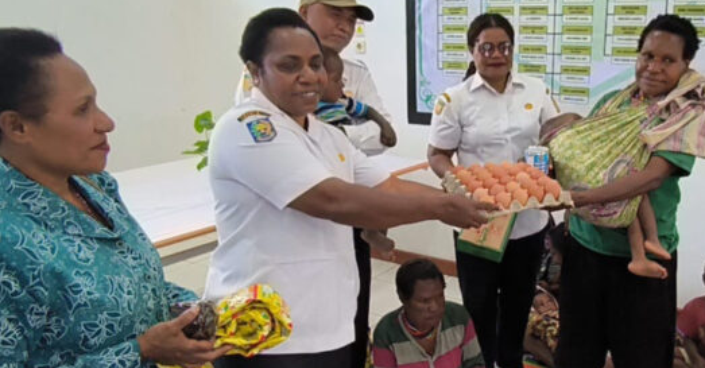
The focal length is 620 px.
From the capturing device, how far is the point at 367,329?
2435 millimetres

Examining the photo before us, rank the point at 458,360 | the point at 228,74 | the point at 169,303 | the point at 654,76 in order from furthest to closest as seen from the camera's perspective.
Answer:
the point at 228,74 > the point at 458,360 > the point at 654,76 > the point at 169,303

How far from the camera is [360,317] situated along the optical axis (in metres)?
2.35

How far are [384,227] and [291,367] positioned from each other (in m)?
0.38

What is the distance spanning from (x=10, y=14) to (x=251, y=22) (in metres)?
3.42

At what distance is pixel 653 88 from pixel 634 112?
0.09m

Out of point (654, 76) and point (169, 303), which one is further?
point (654, 76)

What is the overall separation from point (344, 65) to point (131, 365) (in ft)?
5.93

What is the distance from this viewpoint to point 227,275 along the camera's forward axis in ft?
4.67

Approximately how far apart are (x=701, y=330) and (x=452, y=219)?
2.07m

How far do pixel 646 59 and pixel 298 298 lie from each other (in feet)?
4.48

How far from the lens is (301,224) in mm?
1391

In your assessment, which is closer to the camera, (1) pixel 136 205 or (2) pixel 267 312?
(2) pixel 267 312

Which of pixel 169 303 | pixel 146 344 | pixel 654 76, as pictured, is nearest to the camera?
pixel 146 344

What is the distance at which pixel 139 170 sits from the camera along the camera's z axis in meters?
4.03

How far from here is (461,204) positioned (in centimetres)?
152

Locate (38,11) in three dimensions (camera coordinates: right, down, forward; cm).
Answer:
(-215, -118, 427)

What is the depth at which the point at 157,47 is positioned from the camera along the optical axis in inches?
199

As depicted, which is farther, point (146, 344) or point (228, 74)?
point (228, 74)

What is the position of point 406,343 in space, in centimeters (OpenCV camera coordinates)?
(20, 59, 230)

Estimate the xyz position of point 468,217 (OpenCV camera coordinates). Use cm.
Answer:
(28, 8, 153)

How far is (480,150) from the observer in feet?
8.18

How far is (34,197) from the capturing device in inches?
40.2
